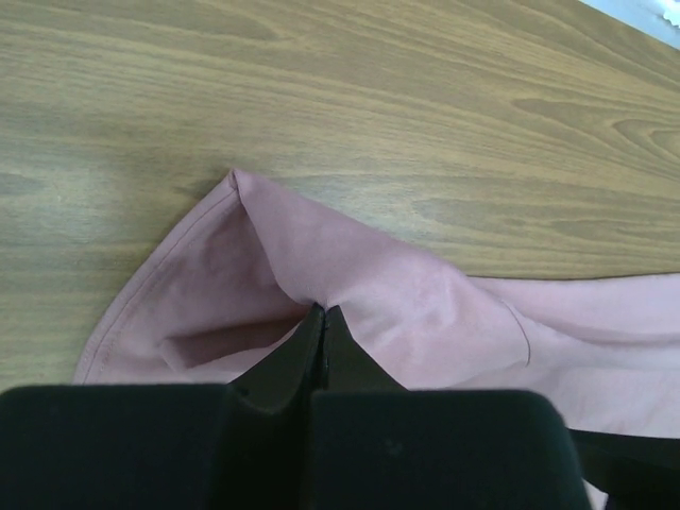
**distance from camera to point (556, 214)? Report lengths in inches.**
11.1 inches

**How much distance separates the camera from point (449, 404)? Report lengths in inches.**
1.3 inches

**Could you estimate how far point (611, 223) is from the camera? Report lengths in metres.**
0.309 metres

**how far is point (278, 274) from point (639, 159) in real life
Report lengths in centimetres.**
29.2 centimetres

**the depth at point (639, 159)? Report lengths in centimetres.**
30.9 centimetres

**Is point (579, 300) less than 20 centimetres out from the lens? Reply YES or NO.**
NO

